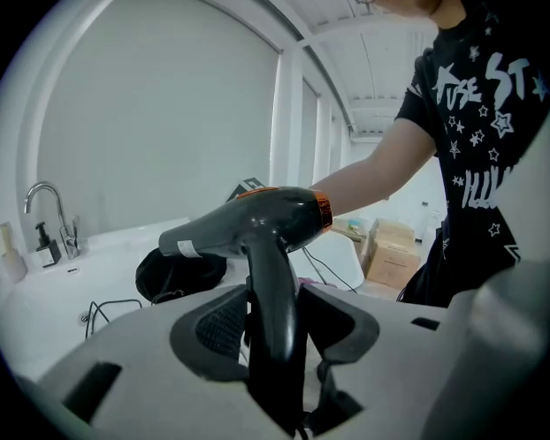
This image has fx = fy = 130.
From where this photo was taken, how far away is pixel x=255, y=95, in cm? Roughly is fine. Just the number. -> 87
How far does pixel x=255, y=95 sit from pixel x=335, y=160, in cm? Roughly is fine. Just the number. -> 223
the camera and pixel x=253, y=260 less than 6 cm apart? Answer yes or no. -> no
